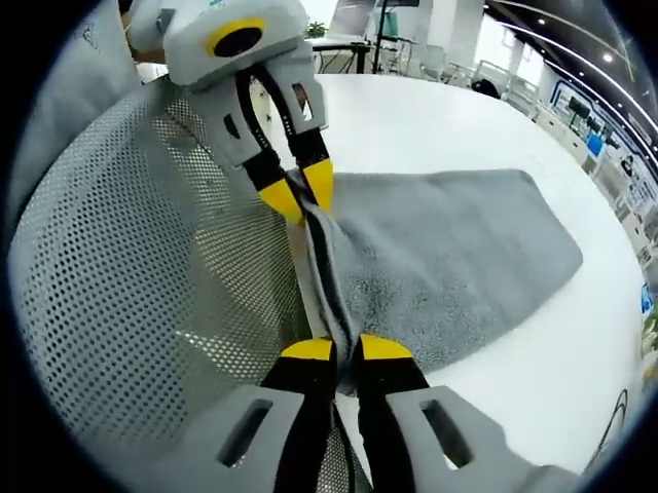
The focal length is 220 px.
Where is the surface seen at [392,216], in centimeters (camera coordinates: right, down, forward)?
(4.4, -2.1, 18.3)

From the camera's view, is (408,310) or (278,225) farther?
(278,225)

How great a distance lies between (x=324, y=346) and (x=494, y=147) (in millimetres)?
466

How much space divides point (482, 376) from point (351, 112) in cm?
42.7

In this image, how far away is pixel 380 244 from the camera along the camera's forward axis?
0.160 m

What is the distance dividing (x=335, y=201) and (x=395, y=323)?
4.30 inches

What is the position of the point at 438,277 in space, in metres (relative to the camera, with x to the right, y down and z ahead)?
(0.074, 0.028, 0.151)

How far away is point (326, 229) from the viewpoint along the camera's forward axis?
5.73 inches

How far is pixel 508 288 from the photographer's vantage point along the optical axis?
15.2 cm

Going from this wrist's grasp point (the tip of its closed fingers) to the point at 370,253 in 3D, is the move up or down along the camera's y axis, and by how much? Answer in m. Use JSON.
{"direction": "up", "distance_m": 0.046}

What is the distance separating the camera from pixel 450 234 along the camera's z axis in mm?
179

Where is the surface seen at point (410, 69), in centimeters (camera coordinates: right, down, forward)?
(104.9, -256.4, 239.9)

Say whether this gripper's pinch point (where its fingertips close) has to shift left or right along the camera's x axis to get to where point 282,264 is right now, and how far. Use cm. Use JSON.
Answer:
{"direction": "left", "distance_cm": 6.0}

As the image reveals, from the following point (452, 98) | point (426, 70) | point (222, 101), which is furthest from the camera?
point (426, 70)

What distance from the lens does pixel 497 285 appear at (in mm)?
153

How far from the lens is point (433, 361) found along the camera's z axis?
122 mm

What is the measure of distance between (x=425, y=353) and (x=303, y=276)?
107 mm

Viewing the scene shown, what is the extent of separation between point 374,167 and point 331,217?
4.82 inches

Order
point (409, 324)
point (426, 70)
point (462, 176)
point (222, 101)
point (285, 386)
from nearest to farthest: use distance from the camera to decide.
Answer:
point (285, 386), point (222, 101), point (409, 324), point (462, 176), point (426, 70)

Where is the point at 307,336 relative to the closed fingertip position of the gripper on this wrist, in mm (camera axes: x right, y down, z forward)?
(-35, 14, 19)

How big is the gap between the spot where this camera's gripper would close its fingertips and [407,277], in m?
0.050

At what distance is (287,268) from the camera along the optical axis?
0.176m

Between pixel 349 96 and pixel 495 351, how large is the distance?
20.58 inches

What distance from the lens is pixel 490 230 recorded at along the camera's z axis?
7.37 inches

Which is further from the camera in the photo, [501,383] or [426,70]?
[426,70]

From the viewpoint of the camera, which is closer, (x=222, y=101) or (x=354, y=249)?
(x=222, y=101)

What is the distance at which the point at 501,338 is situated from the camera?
13.4 cm
